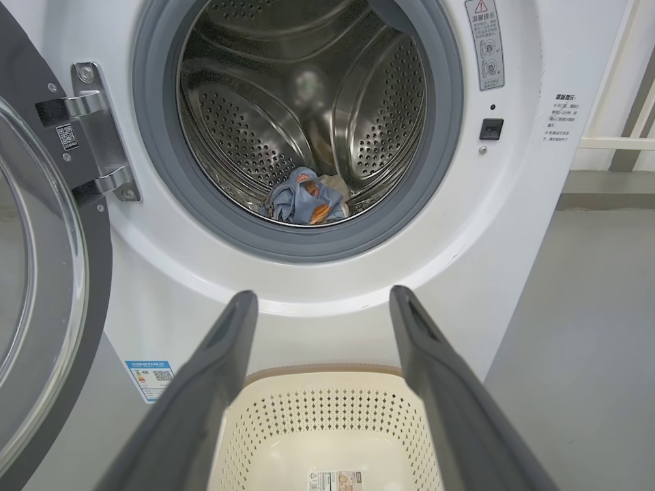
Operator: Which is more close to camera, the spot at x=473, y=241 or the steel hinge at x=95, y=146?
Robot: the steel hinge at x=95, y=146
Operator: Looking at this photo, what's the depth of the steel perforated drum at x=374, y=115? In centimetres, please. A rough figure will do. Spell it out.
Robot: fifty-nine centimetres
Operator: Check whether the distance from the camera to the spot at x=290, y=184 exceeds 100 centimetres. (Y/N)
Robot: N
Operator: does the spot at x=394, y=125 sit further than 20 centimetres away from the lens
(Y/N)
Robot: Y
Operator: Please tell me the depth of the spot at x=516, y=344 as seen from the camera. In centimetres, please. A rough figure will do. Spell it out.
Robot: sixty-six centimetres
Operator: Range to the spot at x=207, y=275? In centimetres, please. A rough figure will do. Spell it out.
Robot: forty-one centimetres
